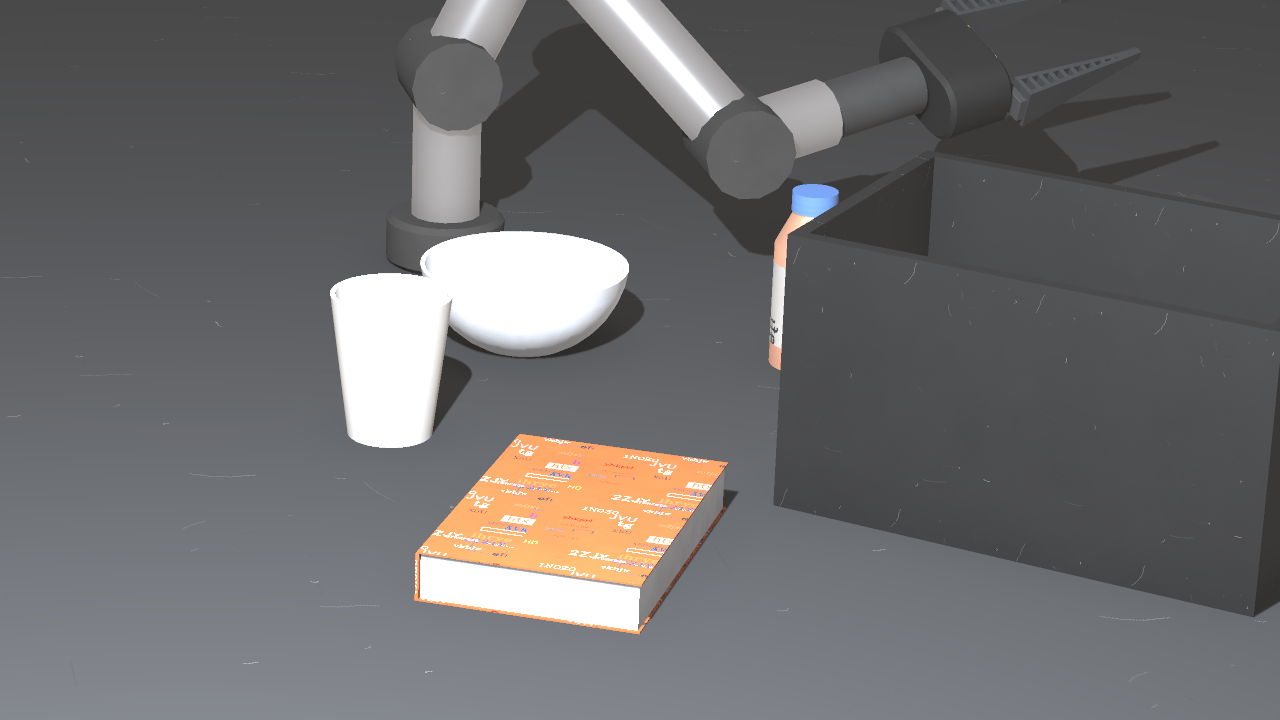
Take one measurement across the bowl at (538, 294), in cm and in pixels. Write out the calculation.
Physical size ≈ 11.1 cm
Endpoints: (453, 294), (621, 294)
Size in the image = 621 - 453 = 168 px
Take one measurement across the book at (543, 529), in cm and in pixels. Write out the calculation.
Physical size ≈ 14.5 cm
Endpoints: (448, 516), (696, 550)
Size in the image = √((696 - 448)² + (550 - 516)²) = 250 px
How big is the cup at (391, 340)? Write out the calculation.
Physical size ≈ 11.1 cm
Endpoints: (391, 273), (391, 447)
Size in the image = 447 - 273 = 174 px
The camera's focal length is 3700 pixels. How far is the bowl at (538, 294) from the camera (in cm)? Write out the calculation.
Distance from the camera = focal length · physical size / size in the image = 3700 · 11.1 / 168 = 244.5 cm
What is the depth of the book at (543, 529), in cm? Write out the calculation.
Distance from the camera = focal length · physical size / size in the image = 3700 · 14.5 / 250 = 214.6 cm
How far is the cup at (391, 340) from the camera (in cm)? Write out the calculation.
Distance from the camera = focal length · physical size / size in the image = 3700 · 11.1 / 174 = 236.0 cm
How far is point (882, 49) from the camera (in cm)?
261.2
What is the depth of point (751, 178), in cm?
250.1
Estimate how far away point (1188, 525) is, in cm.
207.6
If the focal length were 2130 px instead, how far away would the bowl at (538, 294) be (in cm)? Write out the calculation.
Distance from the camera = focal length · physical size / size in the image = 2130 · 11.1 / 168 = 140.7 cm
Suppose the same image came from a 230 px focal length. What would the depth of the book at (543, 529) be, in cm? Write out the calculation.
Distance from the camera = focal length · physical size / size in the image = 230 · 14.5 / 250 = 13.3 cm
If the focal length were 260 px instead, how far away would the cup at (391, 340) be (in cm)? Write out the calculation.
Distance from the camera = focal length · physical size / size in the image = 260 · 11.1 / 174 = 16.6 cm
